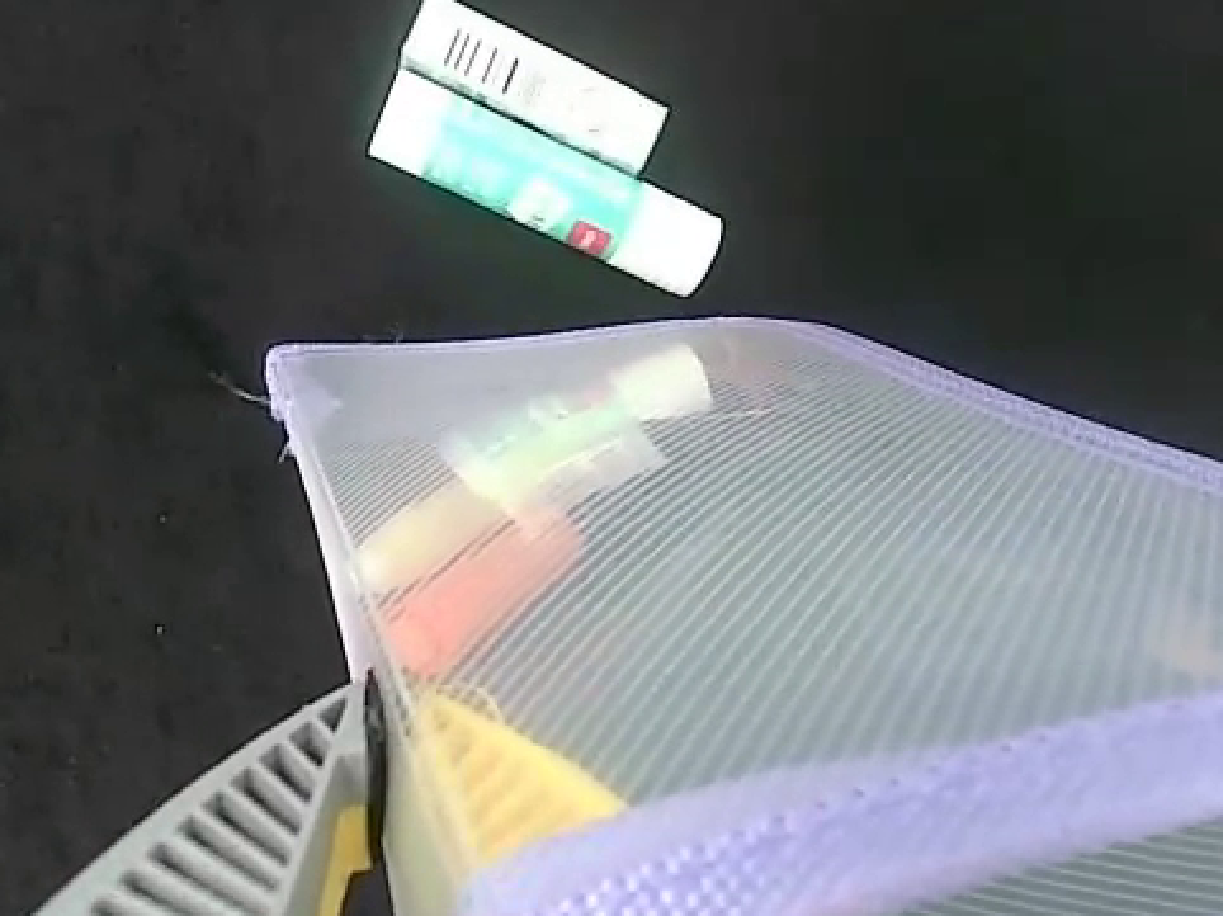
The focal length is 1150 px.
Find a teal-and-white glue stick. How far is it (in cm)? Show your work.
Position in the image: (445, 138)
Opposite edges: (384, 111), (712, 260)
Size in the image = sqrt((712 - 384)^2 + (260 - 111)^2) = 360 px
Real size: about 8.9 cm
Distance from the camera = focal length * real size / size in the image = 1150 * 8.9 / 360 = 28.4 cm
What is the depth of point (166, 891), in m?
0.096
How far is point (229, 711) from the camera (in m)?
0.277
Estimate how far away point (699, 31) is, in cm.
28.3
